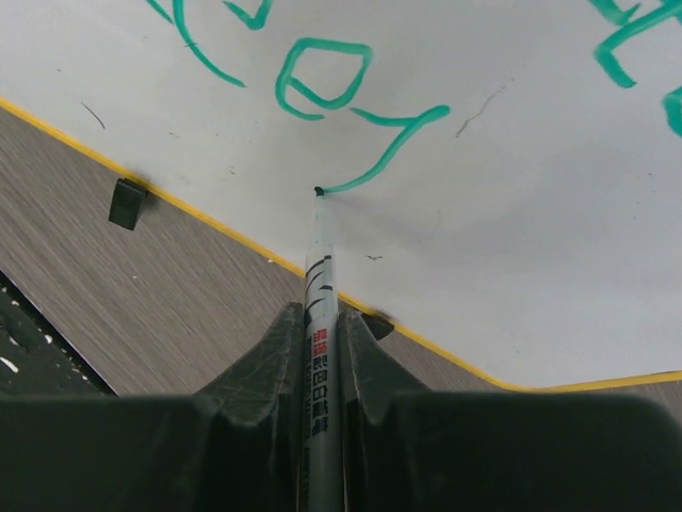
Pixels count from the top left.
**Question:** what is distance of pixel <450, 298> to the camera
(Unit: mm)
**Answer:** It's roughly 213 mm from the lens.

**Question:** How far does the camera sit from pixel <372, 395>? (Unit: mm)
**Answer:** The depth is 79 mm.

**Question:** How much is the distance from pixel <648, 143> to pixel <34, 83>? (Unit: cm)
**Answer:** 21.5 cm

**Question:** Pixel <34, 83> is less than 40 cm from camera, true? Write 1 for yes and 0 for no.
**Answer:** 1

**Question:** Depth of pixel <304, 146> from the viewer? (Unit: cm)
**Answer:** Around 16.1 cm.

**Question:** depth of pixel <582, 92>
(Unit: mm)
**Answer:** Approximately 113 mm.

